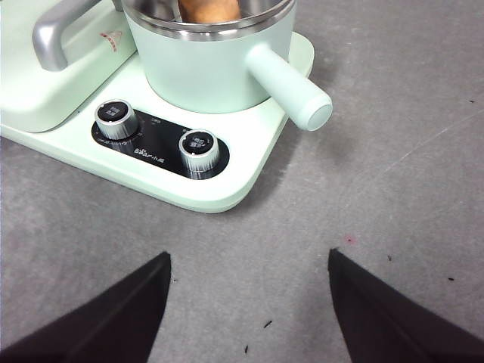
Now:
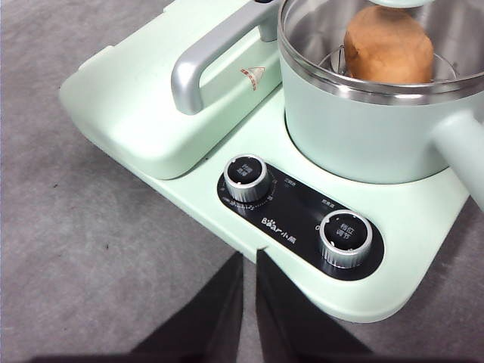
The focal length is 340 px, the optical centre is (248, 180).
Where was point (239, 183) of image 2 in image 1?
[109, 121]
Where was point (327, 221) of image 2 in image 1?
[184, 138]
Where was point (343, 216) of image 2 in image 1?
[196, 133]
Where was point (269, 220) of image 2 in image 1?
[141, 149]
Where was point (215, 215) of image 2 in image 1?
[92, 154]
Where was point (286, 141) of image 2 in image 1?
[150, 92]
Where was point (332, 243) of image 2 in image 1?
[190, 152]
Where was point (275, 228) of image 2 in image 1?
[146, 155]
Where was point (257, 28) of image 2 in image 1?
[110, 0]
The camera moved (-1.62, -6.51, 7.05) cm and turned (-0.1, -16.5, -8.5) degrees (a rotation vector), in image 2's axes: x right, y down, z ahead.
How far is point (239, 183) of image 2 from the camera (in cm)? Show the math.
In image 1: (109, 121)
Lens distortion: small
With the camera's turn undone = (109, 121) rotated by (0.1, 16.5, 8.5) degrees = (223, 113)
Parallax in y = 113 - 183 = -70 px
Pixels from centre = 113 - 180 = -67 px
Depth = (focal length × move down - pixels from centre × move ahead) / parallax = (340 × (-6.51) - (-67) × 7.05) / (-70) = (-2213.4 - (-472.35)) / (-70) = -1741.05 / (-70) = 24.9 cm
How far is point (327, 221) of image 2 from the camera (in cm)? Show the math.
In image 1: (184, 138)
Lens distortion: small
With the camera's turn undone = (184, 138) rotated by (0.1, 16.5, 8.5) degrees = (289, 136)
Parallax in y = 136 - 221 = -85 px
Pixels from centre = 136 - 180 = -44 px
Depth = (focal length × move down - pixels from centre × move ahead) / parallax = (340 × (-6.51) - (-44) × 7.05) / (-85) = (-2213.4 - (-310.2)) / (-85) = -1903.2 / (-85) = 22.4 cm
